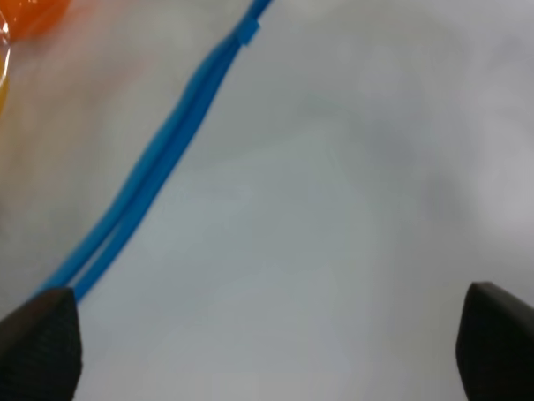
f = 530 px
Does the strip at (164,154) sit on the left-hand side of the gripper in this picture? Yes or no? yes
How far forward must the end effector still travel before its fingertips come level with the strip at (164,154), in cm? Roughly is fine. Projected onto the approach axis, the distance from the fingertips to the strip at (164,154) comes to 18 centimetres.
